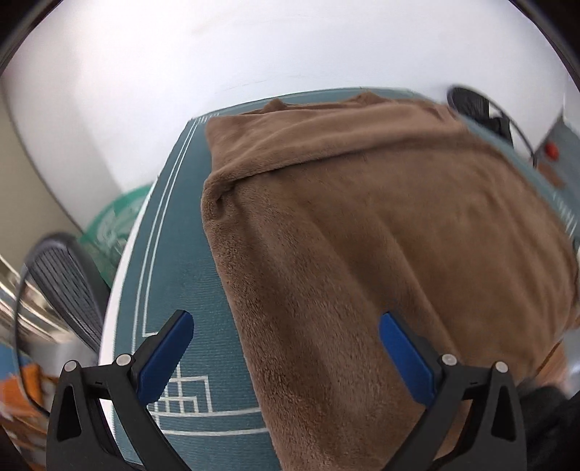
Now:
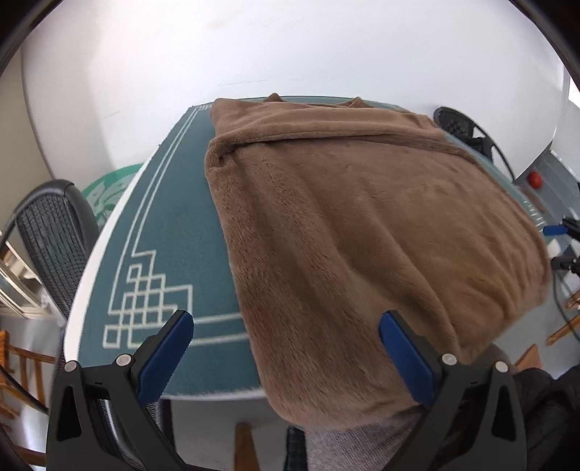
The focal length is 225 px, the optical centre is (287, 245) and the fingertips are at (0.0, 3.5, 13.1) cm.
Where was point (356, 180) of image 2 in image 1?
[379, 218]
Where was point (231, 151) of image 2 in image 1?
[231, 190]
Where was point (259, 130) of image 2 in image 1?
[259, 160]
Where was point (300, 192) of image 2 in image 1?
[314, 243]
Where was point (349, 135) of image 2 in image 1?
[366, 148]
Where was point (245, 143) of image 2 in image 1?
[245, 177]
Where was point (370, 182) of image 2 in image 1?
[396, 217]
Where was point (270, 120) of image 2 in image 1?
[272, 143]
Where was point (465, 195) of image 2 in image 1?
[499, 212]
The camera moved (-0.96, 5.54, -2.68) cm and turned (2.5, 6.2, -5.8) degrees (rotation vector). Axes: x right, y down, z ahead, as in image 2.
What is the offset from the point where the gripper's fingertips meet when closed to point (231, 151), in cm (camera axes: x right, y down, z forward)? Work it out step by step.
Same point in image 1: (231, 190)
Lens distortion: too large to triangulate
Estimated depth ≈ 23.6 cm
Right of the camera ≈ -6.3 cm
Down from the camera ≈ -10.7 cm
Offset = (right, down, depth) - fingertips = (-6.3, -10.7, 23.6) - (0.0, 3.5, 13.1) = (-6.3, -14.2, 10.5) cm
Between the fingers? no
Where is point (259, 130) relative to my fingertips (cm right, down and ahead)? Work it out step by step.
Same point in image 1: (259, 160)
Lens distortion: too large to triangulate
Estimated depth ≈ 24.2 cm
Right of the camera ≈ -3.3 cm
Down from the camera ≈ -13.7 cm
Offset = (right, down, depth) - fingertips = (-3.3, -13.7, 24.2) - (0.0, 3.5, 13.1) = (-3.3, -17.2, 11.1) cm
Between the fingers? no
